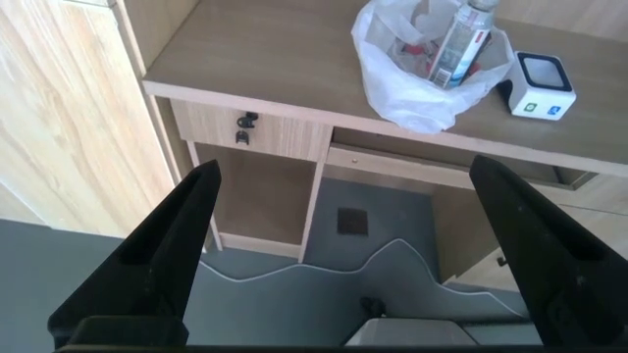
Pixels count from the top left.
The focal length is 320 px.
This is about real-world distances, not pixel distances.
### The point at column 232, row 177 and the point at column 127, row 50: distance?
56.2 centimeters.

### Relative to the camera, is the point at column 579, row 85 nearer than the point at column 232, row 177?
Yep.

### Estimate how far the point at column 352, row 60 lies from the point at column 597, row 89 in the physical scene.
54.4 centimeters.

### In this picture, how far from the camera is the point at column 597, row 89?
70.8 centimeters.

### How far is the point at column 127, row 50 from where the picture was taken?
50.3 centimeters.

